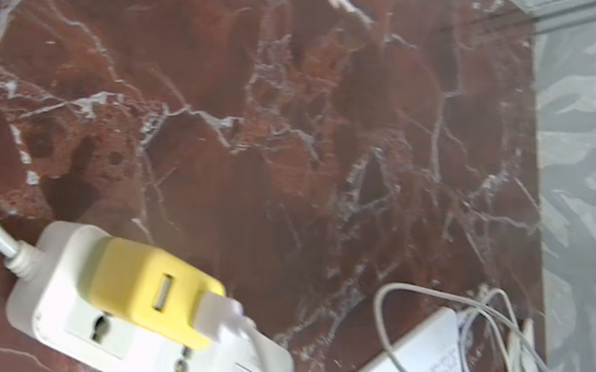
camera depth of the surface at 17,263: 17.7 cm
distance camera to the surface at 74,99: 21.3 cm
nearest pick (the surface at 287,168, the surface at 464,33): the surface at 287,168
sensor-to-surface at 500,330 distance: 60.2 cm
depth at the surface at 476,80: 58.6 cm
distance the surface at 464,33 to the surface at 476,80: 5.0 cm
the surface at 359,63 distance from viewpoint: 41.2 cm
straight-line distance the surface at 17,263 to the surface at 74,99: 8.0 cm
